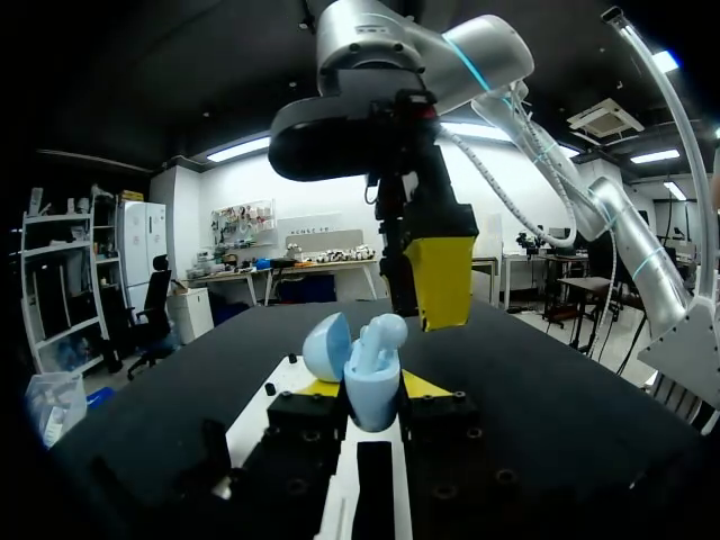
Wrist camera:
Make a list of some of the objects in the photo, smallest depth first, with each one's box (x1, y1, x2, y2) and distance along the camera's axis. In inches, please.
1. white cabinet: [166, 288, 214, 344]; 79.2 in
2. white workbench: [471, 256, 501, 307]; 89.7 in
3. white workbench: [188, 260, 378, 306]; 102.8 in

